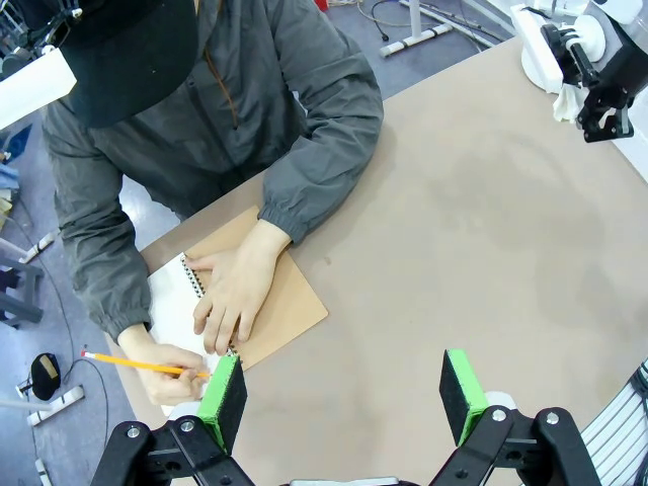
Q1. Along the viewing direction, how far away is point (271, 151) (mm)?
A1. 649 mm.

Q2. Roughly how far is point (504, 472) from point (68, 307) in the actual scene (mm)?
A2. 1950 mm.

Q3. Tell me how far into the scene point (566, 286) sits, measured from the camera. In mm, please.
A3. 431 mm.

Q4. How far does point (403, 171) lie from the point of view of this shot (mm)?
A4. 534 mm.

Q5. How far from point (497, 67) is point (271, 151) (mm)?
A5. 461 mm.

